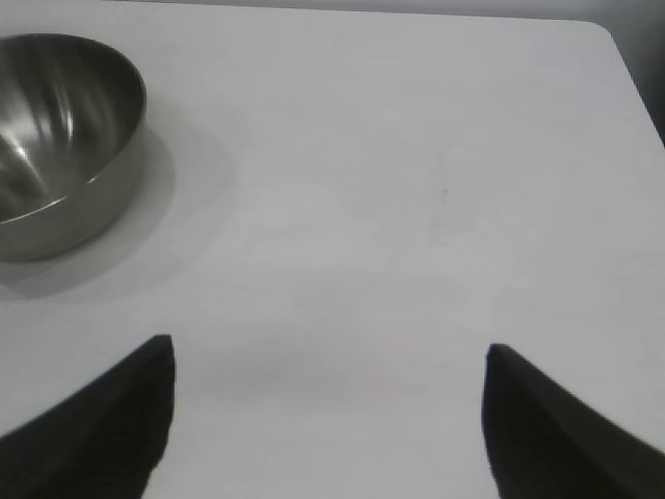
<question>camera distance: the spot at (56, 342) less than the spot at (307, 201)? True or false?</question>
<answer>True.</answer>
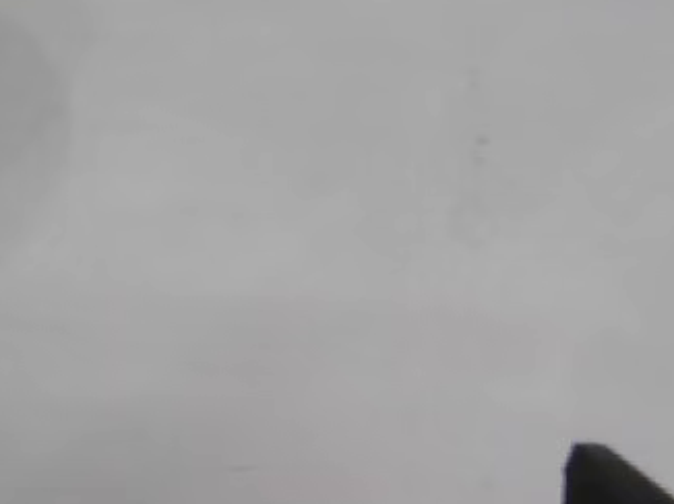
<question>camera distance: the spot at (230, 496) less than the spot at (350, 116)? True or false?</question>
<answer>True.</answer>
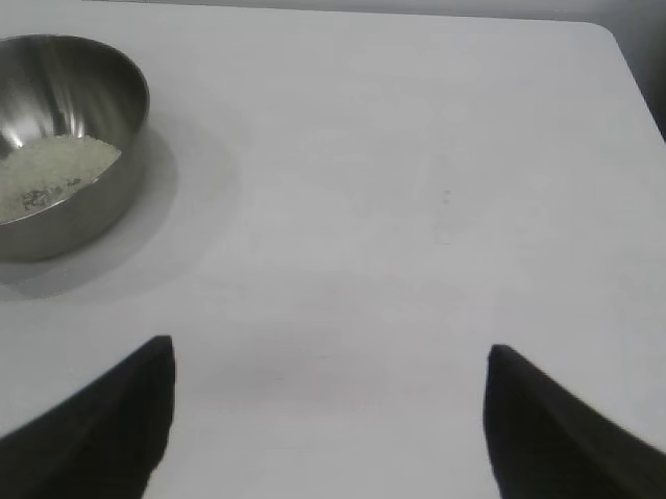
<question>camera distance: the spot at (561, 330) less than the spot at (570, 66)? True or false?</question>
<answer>True.</answer>
